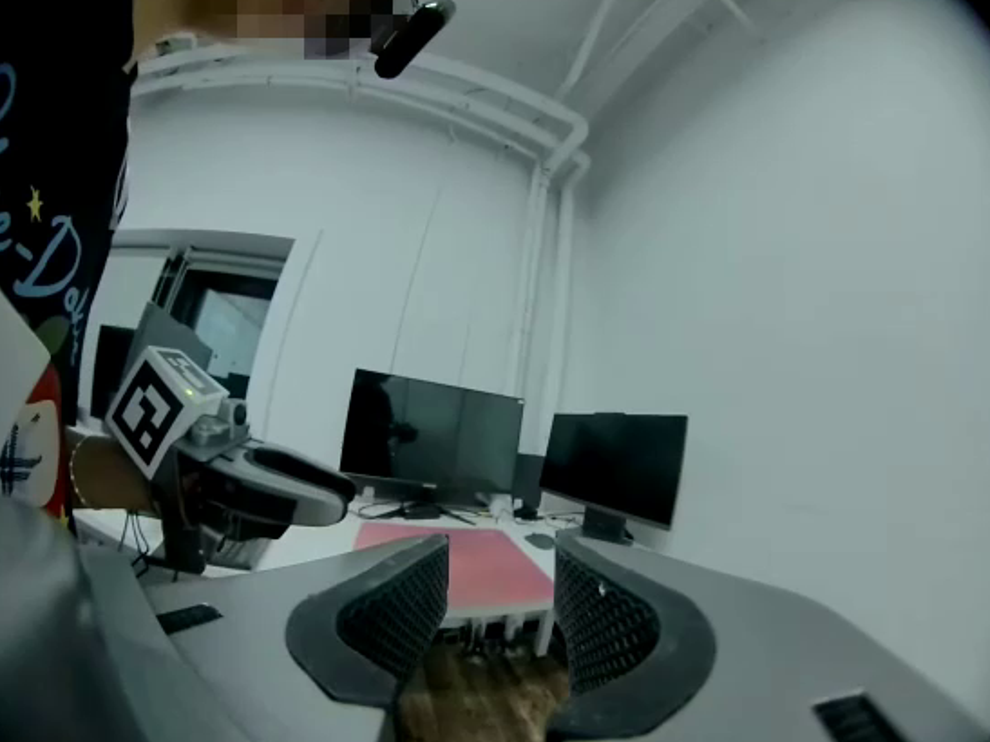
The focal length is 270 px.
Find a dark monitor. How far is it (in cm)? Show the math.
Location: (411, 431)
Endpoints: (346, 421), (515, 449)
Span in pixels = √((515 − 346)² + (449 − 421)²) = 171 px
Actual span ≈ 61.0 cm
Distance from the camera = focal length × actual span / span in pixels = 270 × 61.0 / 171 = 96.3 cm
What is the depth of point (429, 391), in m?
0.939
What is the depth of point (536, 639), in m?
1.128
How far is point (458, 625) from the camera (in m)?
1.149
